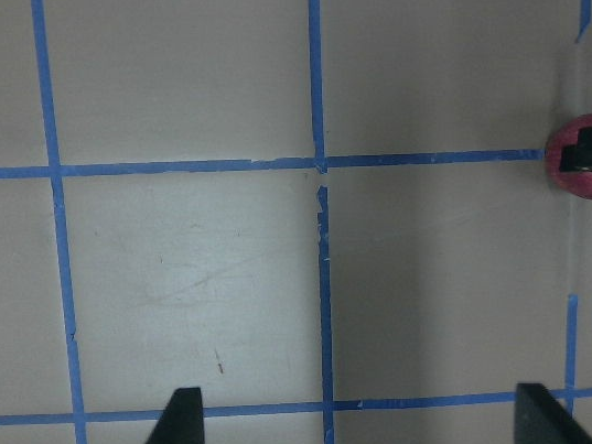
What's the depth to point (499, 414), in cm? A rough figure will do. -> 50 cm
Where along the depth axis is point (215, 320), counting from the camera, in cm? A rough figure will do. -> 49 cm
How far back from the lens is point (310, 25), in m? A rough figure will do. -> 0.45 m
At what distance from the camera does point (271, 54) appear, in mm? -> 452 mm
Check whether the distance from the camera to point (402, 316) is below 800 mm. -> yes
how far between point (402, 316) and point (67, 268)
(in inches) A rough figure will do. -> 12 in
